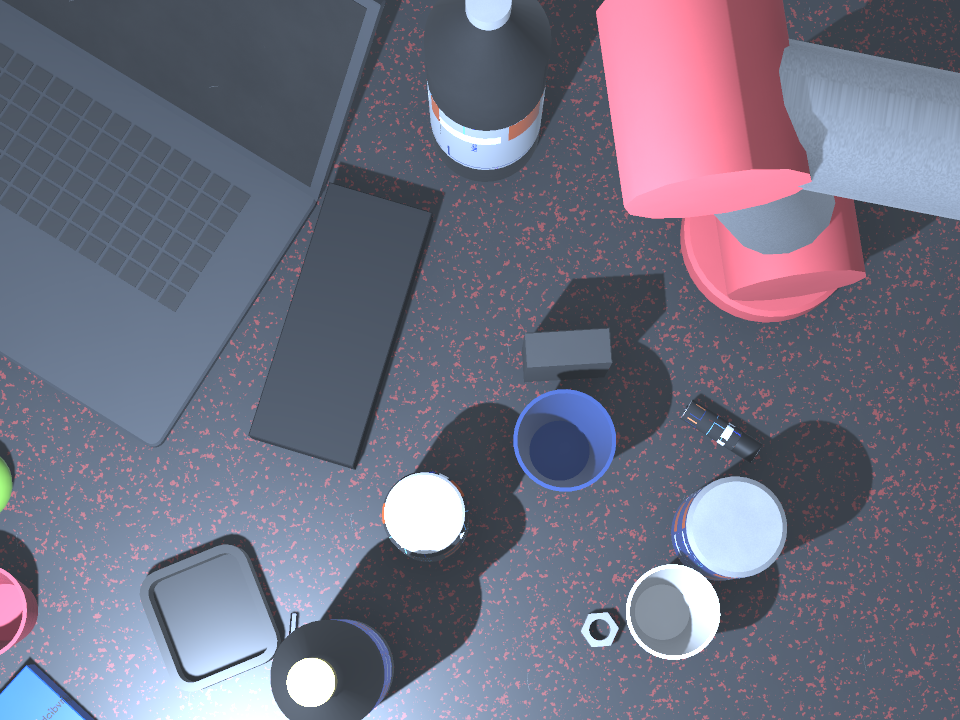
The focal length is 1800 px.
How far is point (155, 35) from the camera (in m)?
1.41
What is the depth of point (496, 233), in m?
1.46
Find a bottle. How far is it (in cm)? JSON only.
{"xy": [331, 671], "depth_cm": 111.2}
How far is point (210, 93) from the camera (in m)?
1.42
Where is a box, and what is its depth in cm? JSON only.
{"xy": [341, 326], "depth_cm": 141.5}
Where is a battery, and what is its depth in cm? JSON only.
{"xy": [721, 431], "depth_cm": 141.8}
